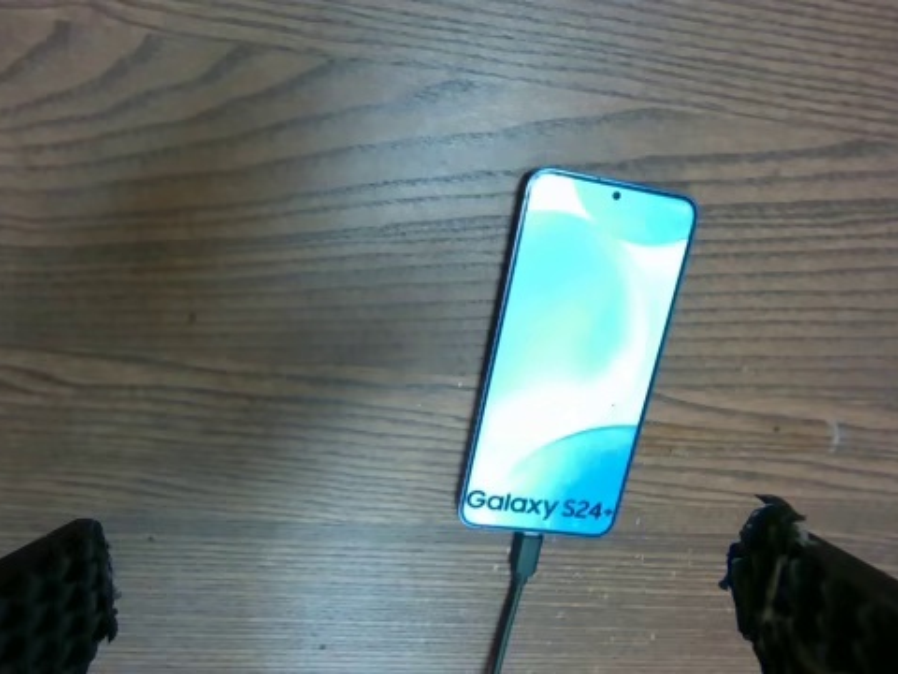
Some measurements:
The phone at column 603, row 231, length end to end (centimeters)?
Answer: 15.7 cm
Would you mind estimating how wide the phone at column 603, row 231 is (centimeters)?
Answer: 7.4 cm
